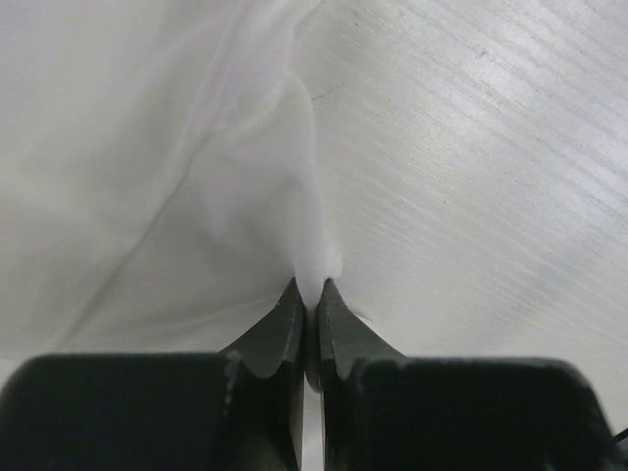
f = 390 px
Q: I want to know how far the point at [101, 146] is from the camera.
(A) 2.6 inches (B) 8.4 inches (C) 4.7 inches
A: (C)
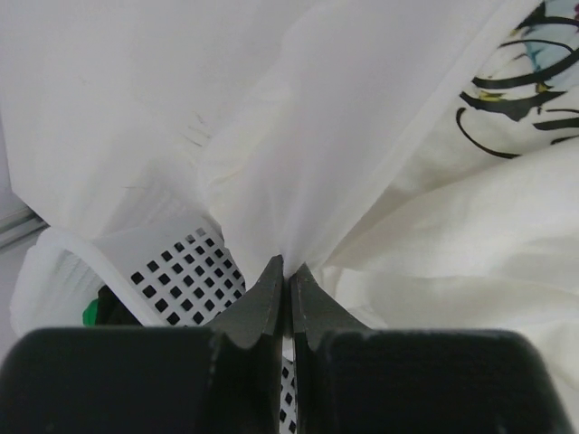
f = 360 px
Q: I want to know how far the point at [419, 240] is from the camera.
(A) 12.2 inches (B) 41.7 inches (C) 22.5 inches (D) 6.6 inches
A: (D)
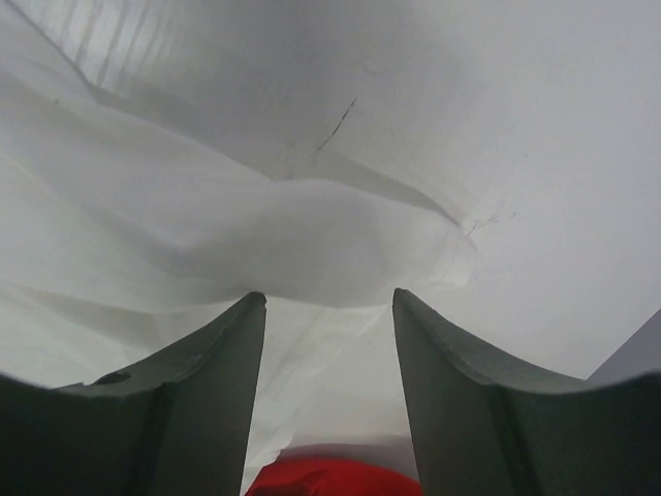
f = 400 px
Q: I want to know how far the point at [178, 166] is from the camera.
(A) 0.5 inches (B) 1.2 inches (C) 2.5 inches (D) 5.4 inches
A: (D)
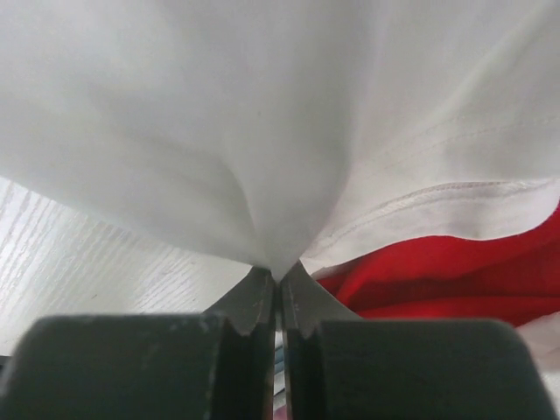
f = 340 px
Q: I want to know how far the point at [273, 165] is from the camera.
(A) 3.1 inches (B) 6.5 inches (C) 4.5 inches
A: (C)
